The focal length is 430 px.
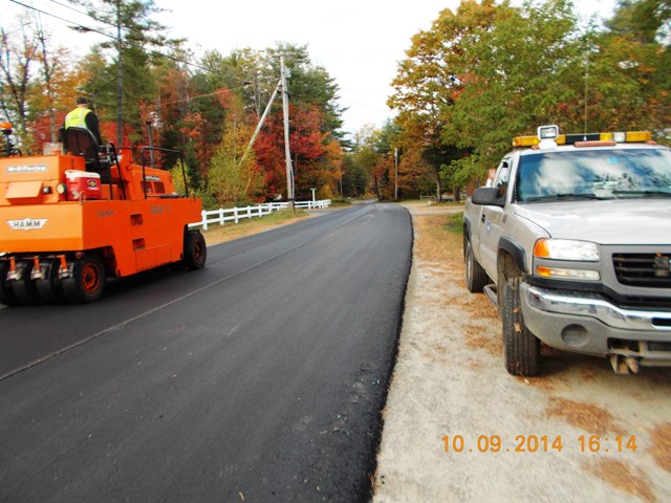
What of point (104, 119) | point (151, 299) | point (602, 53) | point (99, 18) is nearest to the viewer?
point (151, 299)

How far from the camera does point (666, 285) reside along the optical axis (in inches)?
111

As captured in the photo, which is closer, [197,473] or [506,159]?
[197,473]

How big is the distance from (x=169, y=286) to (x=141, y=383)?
444 cm

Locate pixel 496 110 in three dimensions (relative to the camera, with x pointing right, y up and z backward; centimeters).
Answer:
(399, 350, -1057)

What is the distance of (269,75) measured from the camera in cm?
4691

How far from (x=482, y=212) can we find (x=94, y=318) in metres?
5.43

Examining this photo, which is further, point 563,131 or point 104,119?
point 104,119

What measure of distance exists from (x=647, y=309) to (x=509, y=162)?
2.62 metres

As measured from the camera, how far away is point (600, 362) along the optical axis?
383 cm

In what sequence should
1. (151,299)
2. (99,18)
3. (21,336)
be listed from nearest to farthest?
(21,336) → (151,299) → (99,18)

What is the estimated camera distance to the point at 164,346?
4.60 meters

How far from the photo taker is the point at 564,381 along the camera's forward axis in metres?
3.50

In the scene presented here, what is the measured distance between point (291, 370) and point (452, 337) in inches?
73.8

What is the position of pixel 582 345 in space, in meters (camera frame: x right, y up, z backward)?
(1.74, -0.66, -3.00)

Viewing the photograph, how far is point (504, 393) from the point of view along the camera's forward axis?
338 centimetres

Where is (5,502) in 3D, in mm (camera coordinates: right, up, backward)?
(-1782, -1357, -2303)

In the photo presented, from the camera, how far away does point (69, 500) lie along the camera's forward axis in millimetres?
2295

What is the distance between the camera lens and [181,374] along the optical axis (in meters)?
3.87

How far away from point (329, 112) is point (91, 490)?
2574 inches

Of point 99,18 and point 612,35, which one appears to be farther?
point 99,18

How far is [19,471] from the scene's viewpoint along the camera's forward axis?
101 inches

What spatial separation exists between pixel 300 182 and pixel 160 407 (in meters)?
50.0
